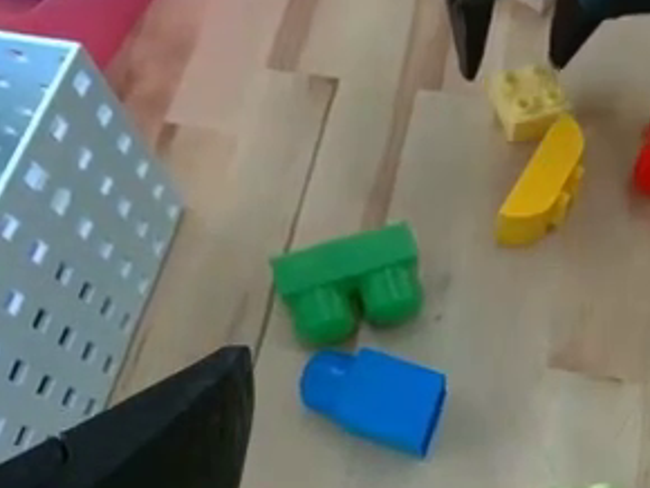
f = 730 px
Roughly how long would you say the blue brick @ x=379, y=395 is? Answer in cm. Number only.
6.0
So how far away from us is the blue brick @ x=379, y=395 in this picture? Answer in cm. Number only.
29.5
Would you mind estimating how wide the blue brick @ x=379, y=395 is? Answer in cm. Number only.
3.4
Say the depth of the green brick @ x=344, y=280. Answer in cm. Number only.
31.9
